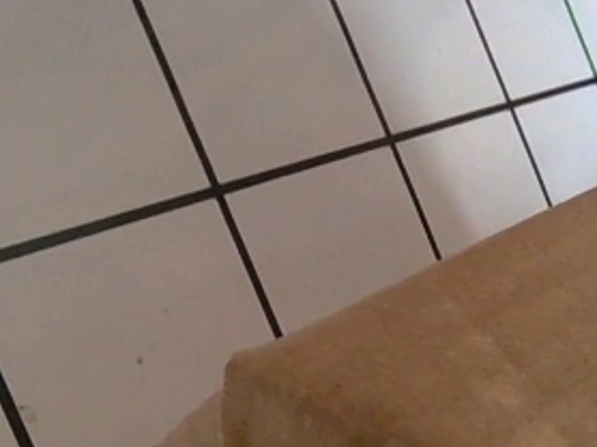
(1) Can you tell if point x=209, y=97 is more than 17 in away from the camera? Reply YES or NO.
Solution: NO
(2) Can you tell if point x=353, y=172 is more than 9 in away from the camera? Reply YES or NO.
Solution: YES
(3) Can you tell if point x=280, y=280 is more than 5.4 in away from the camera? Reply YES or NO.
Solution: YES
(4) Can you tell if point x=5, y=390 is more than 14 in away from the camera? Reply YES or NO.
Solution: NO
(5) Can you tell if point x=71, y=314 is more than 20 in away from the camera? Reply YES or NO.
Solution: NO
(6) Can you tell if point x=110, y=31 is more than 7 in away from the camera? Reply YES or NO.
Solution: YES
